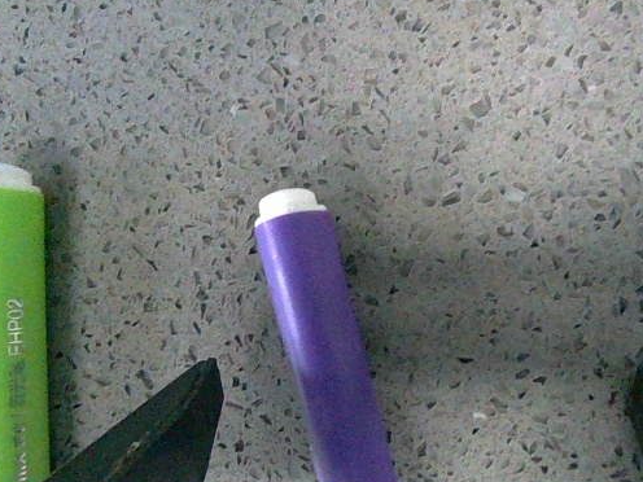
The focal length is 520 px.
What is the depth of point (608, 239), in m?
0.100
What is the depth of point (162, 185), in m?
0.111
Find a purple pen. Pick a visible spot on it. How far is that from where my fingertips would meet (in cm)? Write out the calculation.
Where the fingertips would meet: at (420, 382), depth ≈ 10.2 cm
Purple pen: at (293, 227), depth ≈ 9.6 cm
Ahead = object depth - fingertip depth = 9.6 - 10.2 = -0.6 cm
Right of the fingertips ≈ -2.4 cm
Down from the fingertips ≈ -3.0 cm
Straight-line distance = sqrt(ahead^2 + right^2 + down^2) = sqrt((-0.6)^2 + (-2.4)^2 + (-3.0)^2) = 3.9 cm
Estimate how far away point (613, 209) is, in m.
0.100
